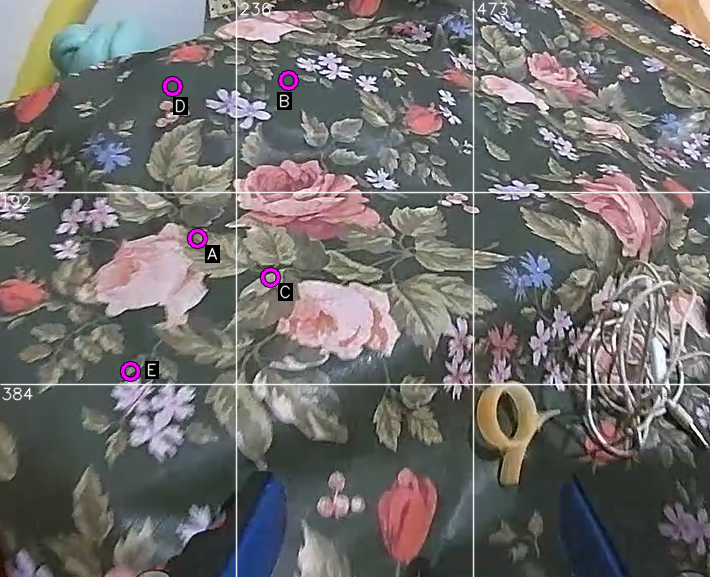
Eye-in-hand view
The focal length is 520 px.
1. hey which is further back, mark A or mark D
Mark D, I'd say.
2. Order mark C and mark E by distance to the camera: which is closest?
Mark E is nearer.
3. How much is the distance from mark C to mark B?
Straight line: 0.125 meters.
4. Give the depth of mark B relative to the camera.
0.243 meters or so.
